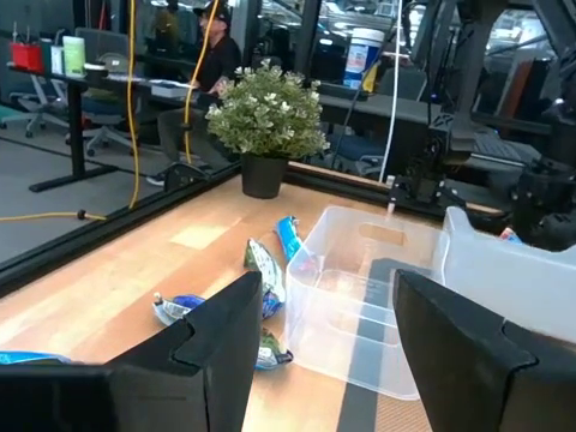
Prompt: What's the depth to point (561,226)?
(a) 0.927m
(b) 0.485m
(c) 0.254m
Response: b

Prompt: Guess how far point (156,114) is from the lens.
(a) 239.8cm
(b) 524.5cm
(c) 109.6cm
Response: a

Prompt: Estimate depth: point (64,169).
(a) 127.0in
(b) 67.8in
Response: a

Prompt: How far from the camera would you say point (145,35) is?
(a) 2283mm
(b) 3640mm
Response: b

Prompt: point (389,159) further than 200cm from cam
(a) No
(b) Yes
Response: a

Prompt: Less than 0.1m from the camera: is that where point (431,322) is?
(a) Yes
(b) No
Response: a

